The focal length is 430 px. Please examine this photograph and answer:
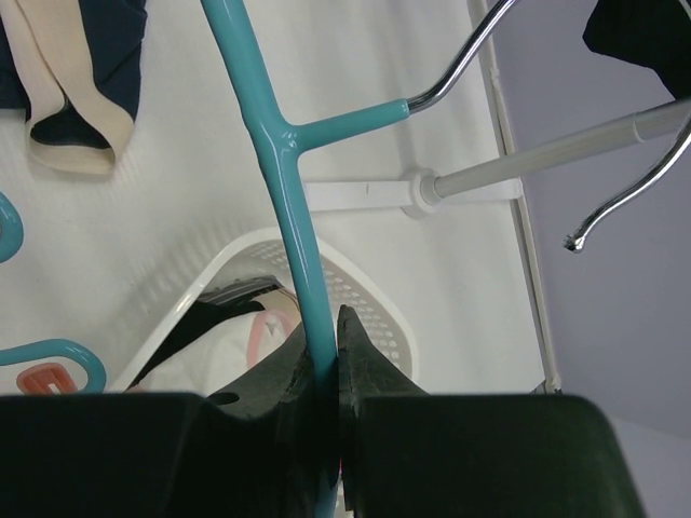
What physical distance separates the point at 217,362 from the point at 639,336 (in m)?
0.589

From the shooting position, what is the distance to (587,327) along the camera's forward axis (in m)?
0.654

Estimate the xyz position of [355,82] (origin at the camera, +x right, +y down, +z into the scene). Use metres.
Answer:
(0.009, -0.203, 0.481)

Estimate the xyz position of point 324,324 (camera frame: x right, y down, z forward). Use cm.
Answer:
(-0.5, 1.4, 9.8)

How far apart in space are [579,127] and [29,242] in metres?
0.628

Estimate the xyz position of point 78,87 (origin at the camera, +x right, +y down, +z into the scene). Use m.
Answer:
(-0.198, -0.128, 0.310)

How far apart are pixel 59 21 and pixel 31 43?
2.6 centimetres

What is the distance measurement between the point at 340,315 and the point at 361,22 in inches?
18.00

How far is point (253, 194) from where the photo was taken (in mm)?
414

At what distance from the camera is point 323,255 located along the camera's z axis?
0.359 m

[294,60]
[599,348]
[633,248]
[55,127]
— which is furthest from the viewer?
[599,348]

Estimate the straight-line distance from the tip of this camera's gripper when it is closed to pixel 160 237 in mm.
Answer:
272

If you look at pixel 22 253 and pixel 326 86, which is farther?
pixel 326 86

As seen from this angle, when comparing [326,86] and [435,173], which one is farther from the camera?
[435,173]

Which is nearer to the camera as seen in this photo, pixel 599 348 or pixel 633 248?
pixel 633 248

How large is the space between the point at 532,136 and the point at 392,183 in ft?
0.904

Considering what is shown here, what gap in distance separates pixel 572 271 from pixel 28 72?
67.8 centimetres

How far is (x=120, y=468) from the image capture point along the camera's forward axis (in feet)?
0.101

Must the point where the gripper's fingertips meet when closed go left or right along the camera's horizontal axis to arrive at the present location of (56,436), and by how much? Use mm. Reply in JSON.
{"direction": "left", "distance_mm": 17}

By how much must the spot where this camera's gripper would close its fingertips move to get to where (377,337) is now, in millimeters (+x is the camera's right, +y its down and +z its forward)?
(35, 58, 289)

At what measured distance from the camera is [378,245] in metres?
0.501

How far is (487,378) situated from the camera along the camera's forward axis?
0.614 m

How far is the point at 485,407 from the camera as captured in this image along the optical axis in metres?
0.033

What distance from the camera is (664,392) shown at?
1.952 feet

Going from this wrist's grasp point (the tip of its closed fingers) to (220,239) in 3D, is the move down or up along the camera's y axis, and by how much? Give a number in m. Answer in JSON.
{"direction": "up", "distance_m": 0.041}

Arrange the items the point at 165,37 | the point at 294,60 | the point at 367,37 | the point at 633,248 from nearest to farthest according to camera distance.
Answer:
1. the point at 165,37
2. the point at 294,60
3. the point at 367,37
4. the point at 633,248

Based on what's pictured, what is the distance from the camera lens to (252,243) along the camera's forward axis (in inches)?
12.74
